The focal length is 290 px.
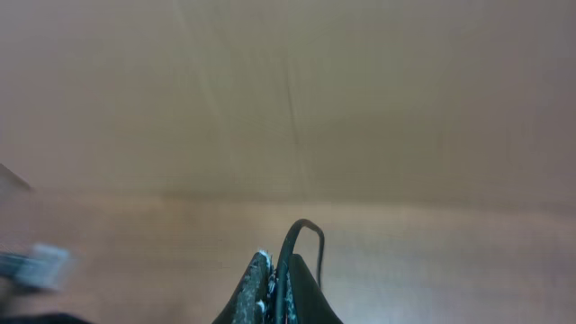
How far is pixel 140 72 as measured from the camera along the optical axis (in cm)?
48.6

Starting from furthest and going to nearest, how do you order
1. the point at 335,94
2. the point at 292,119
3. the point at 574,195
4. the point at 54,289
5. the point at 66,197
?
1. the point at 66,197
2. the point at 54,289
3. the point at 574,195
4. the point at 292,119
5. the point at 335,94

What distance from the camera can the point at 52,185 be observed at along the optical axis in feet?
2.721

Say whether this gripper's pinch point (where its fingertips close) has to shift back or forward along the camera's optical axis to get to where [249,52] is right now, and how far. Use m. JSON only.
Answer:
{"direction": "forward", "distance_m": 0.336}

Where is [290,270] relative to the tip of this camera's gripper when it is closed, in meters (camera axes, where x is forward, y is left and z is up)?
(-0.016, -0.002, 0.005)

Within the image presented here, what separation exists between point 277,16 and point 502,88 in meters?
0.333

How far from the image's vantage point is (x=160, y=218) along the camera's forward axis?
69.1cm

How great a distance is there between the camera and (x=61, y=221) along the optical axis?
2.423 feet

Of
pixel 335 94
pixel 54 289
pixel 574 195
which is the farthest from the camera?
pixel 54 289

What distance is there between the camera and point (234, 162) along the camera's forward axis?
62.8 cm

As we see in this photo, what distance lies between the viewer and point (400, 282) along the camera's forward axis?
1.672ft

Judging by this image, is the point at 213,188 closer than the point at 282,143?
No

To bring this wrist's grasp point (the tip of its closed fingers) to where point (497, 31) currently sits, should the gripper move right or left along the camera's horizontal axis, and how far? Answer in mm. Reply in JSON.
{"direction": "right", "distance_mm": 263}

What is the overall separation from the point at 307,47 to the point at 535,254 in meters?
0.522

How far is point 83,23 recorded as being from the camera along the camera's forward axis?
43.3 centimetres

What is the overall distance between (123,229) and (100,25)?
46.0 cm

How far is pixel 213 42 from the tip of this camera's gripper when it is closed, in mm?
405

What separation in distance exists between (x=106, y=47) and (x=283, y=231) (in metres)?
0.458

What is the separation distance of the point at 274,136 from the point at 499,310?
46.7cm

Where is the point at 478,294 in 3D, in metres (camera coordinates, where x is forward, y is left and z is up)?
(0.476, -0.318, -0.221)

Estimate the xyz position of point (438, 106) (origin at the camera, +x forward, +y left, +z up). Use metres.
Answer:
(0.451, -0.238, 0.084)

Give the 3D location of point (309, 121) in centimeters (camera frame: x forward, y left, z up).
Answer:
(51.4, -4.2, 6.8)

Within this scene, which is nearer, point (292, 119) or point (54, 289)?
point (292, 119)

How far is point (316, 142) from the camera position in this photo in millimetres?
549

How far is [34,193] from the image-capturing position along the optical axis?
830 mm

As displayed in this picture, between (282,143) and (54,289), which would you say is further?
(54,289)

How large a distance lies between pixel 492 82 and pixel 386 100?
14.4 centimetres
